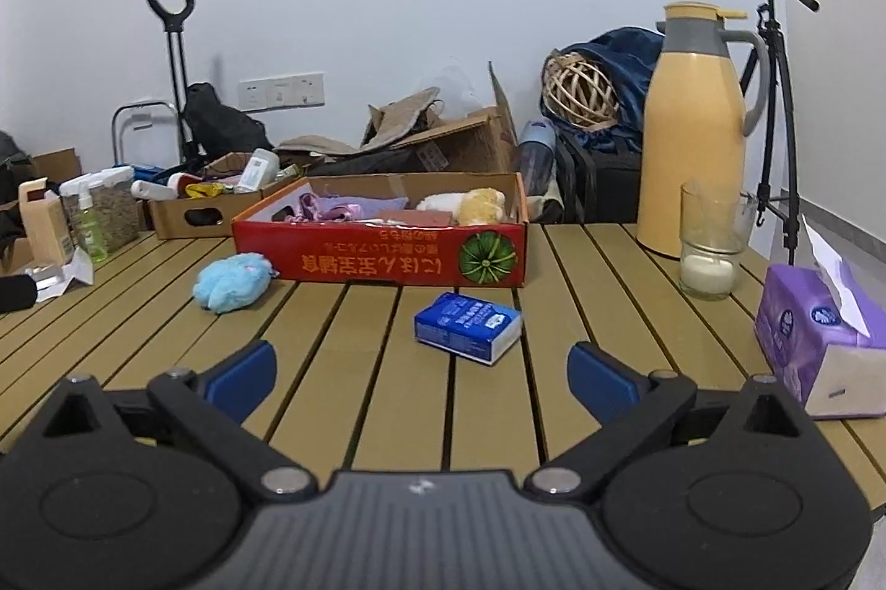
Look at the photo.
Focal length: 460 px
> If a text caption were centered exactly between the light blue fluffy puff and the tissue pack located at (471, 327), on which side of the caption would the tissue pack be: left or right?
Right
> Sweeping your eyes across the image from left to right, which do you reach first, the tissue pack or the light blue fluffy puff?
The light blue fluffy puff
